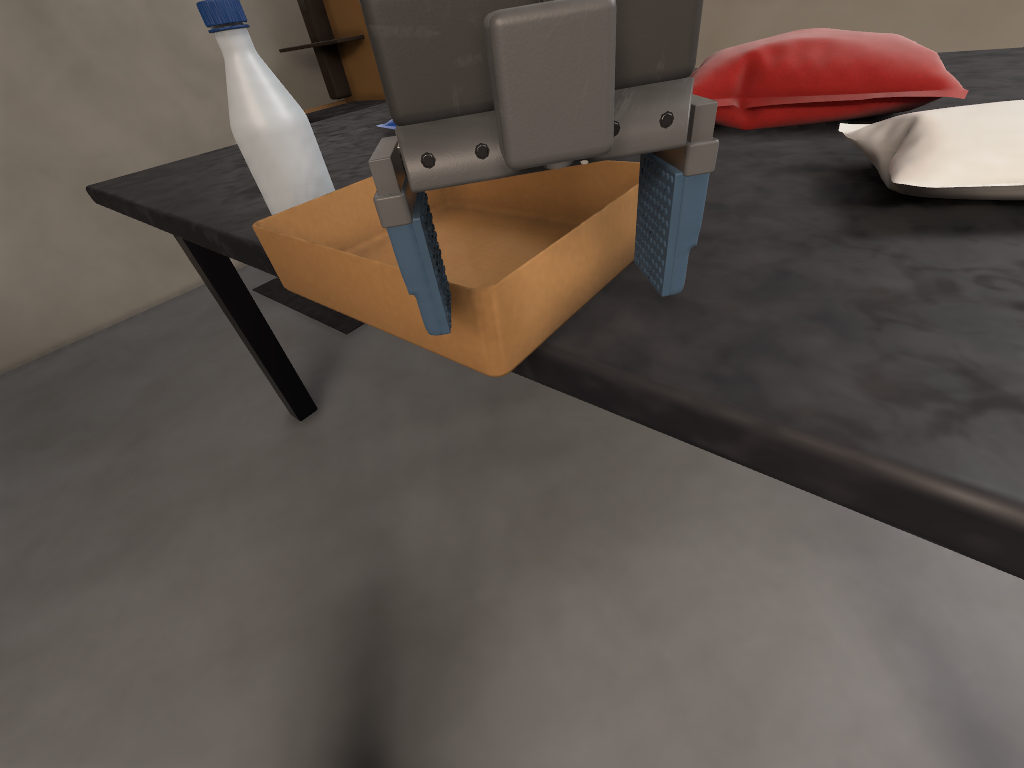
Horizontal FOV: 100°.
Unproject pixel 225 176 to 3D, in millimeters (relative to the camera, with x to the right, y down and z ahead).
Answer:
(-539, -390, 807)

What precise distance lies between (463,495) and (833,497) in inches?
37.54

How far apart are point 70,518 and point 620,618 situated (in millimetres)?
1489

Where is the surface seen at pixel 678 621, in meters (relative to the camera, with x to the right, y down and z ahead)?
(0.315, 0.449, 0.811)

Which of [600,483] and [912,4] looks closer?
[600,483]

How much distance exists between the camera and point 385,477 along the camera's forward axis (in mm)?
1165

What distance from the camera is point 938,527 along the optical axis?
0.594 feet

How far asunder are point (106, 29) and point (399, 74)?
2718mm

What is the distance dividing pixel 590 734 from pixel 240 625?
2.418 ft

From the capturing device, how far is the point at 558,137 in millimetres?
120

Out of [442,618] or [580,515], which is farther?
[580,515]

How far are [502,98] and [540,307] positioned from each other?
0.147 metres

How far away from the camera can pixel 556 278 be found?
0.850 ft

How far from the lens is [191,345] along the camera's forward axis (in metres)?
1.853

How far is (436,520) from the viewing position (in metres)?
1.043

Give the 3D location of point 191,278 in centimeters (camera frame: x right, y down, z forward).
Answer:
(-171.6, -56.5, 229.7)

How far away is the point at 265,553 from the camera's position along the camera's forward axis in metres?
1.034

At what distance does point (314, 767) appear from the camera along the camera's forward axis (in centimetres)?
71.5

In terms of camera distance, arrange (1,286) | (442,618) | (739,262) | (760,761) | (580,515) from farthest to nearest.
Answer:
(1,286)
(580,515)
(442,618)
(760,761)
(739,262)

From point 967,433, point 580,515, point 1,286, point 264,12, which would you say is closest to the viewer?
point 967,433

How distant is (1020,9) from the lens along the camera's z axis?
1171 mm

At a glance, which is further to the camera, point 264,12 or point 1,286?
point 264,12

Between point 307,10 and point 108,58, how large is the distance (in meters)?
0.854
